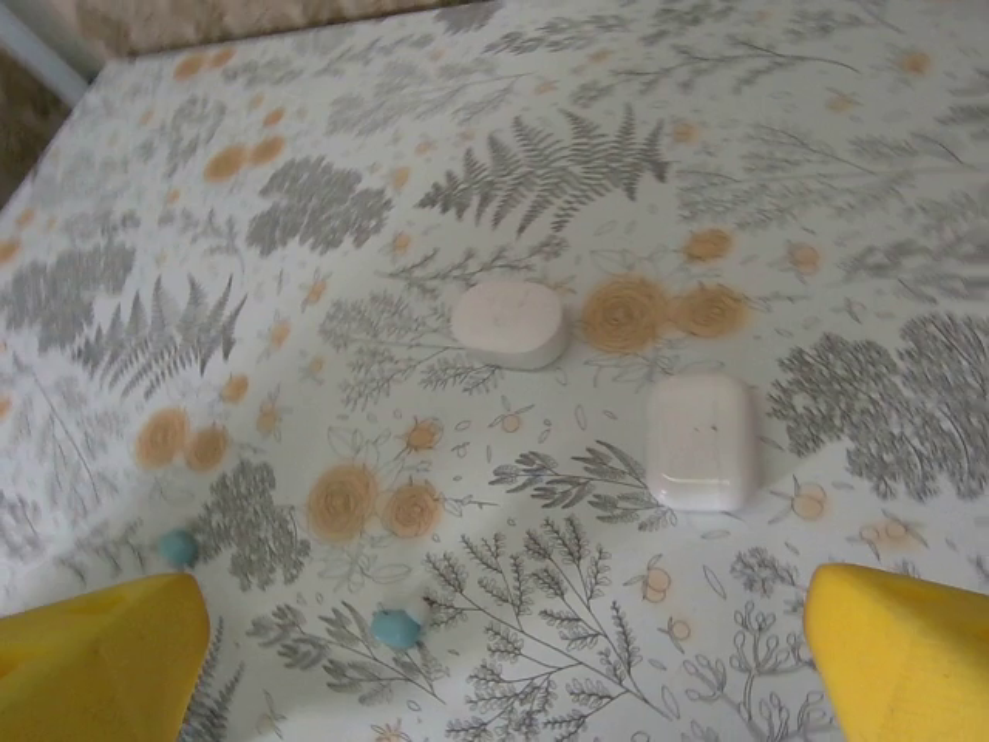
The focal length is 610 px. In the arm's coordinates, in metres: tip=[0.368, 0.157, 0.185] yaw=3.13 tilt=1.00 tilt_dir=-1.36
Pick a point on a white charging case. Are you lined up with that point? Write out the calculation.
White charging case: pixel (702, 456)
Going straight down, the gripper lands at: (650, 666)
Gap right in the picture ≈ 0.034 m
Gap up in the picture ≈ 0.073 m
Picture right, in the arm's axes = (cos(yaw), sin(yaw)) = (cos(3.13), sin(3.13)) = (-1.000, 0.012)
Picture up, in the arm's axes = (-sin(yaw), cos(yaw)) = (-0.012, -1.000)
Move = gap right × picture right + gap up × picture up = 0.034 × (-1.000, 0.012) + 0.073 × (-0.012, -1.000) = (-0.035, -0.073) m
New position = tip + move = (0.368, 0.157) + (-0.035, -0.073) = (0.333, 0.084) m
Length of the move = √((-0.035)² + (-0.073)²) = 0.081 m
Lined up (within 0.02 m)? 0.081 ≥ 0.02, so no
